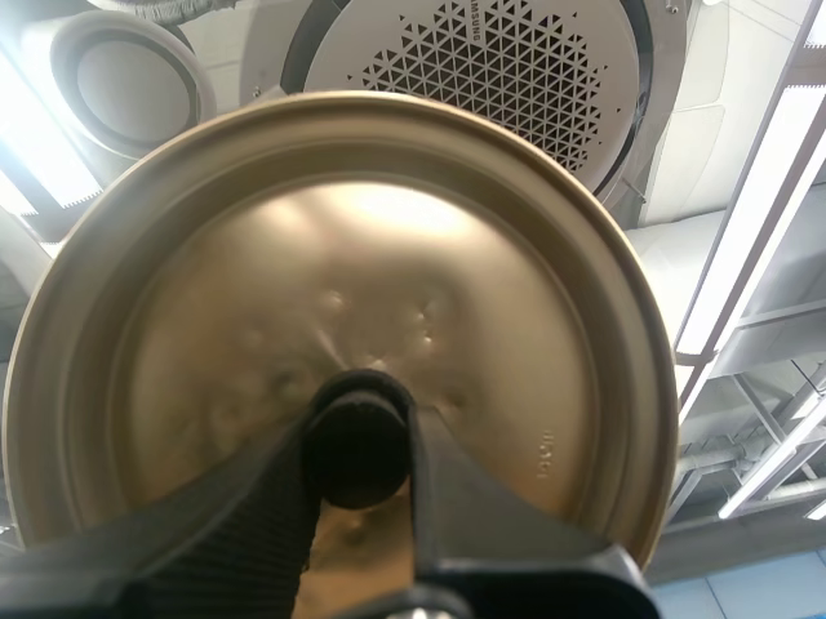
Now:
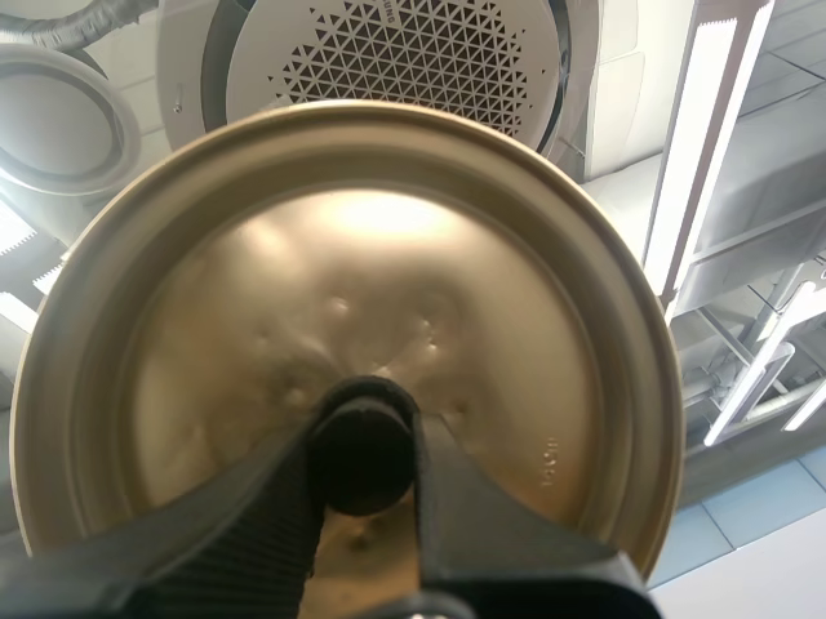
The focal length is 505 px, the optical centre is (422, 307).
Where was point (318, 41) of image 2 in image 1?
[401, 49]
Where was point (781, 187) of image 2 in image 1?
out of view
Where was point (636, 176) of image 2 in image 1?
[694, 229]
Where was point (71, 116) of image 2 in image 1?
[156, 86]
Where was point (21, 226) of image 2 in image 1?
[90, 183]
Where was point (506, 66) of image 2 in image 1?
[582, 99]
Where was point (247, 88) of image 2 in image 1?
[325, 83]
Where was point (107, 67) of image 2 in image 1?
[198, 46]
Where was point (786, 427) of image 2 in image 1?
[809, 515]
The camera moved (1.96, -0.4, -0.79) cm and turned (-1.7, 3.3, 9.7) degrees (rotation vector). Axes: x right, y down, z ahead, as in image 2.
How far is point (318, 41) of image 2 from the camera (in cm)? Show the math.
Same point in image 1: (401, 49)
Lens distortion: small
Without the rotation = (401, 49) rotated by (1.7, -3.3, -9.7) degrees = (326, 38)
Parallax in x = 326 − 318 = 8 px, too small to triangulate
Estimated depth ≈ 101.2 cm
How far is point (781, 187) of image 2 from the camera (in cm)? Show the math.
Same point in image 1: out of view, so can't triangulate
Estimated depth ≈ 227.5 cm
